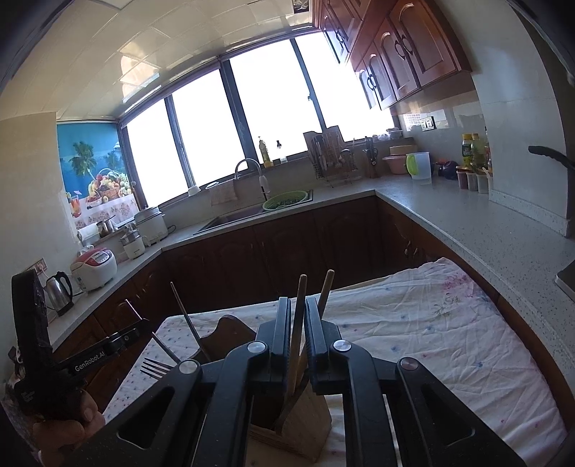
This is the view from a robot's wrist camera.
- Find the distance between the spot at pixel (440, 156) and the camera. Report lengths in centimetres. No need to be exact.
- Approximately 109 centimetres.
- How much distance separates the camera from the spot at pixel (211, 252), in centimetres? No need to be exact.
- The depth is 133 centimetres.
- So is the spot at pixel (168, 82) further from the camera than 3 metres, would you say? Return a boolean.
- false
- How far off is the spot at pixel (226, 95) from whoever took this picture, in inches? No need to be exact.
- The camera is 62 inches from the spot at pixel (226, 95).
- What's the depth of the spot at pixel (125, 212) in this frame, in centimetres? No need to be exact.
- Maybe 173 centimetres.
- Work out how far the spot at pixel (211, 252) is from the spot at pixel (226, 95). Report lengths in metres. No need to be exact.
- Around 1.41 metres, point to point.
